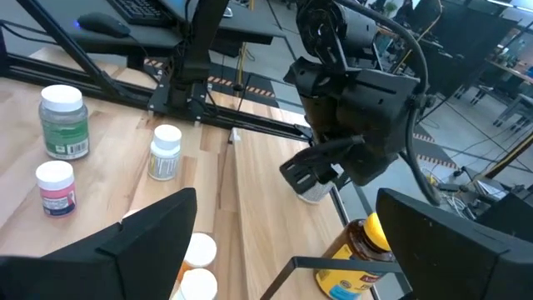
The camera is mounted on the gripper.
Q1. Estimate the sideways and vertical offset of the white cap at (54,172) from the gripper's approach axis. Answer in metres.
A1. 0.282 m left, 0.091 m down

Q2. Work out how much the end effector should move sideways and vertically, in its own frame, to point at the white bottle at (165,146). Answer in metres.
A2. 0.176 m left, 0.094 m down

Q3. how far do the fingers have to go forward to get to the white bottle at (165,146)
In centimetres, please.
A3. 33.0 cm

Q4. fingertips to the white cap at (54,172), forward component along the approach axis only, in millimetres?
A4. 220 mm

